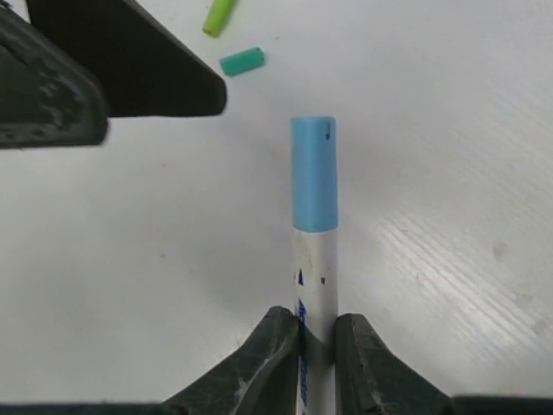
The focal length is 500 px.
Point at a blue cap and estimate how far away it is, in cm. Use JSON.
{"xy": [314, 181], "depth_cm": 13.0}
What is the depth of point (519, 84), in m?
0.293
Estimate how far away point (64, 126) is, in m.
0.106
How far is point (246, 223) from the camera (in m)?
0.337
